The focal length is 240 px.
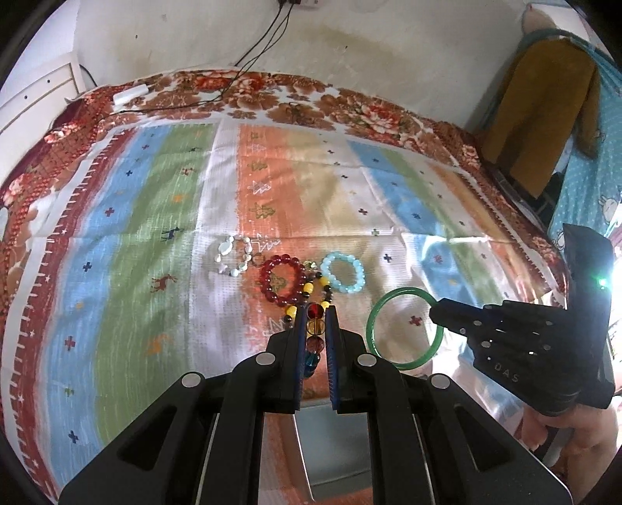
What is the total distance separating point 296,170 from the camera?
475 mm

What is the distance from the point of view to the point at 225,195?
0.376 metres

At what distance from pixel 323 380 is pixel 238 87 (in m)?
0.904

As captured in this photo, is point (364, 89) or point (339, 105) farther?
point (364, 89)

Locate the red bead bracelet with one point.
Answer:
(282, 282)

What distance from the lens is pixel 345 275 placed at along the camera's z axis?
343 millimetres

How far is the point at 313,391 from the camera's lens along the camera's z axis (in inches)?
8.91

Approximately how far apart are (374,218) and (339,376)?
403mm

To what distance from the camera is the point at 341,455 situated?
7.23 inches

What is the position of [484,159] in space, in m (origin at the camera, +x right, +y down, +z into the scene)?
(0.860, -0.495, 0.917)

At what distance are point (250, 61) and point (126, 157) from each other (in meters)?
0.647

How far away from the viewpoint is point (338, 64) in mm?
754

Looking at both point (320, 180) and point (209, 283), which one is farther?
point (320, 180)

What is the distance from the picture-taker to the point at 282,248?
1.125ft

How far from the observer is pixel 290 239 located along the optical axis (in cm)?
35.6

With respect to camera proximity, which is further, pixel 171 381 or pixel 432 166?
pixel 432 166

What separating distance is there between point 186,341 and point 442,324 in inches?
9.79

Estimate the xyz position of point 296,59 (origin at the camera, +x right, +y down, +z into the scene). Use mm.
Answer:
(-75, -789, 711)
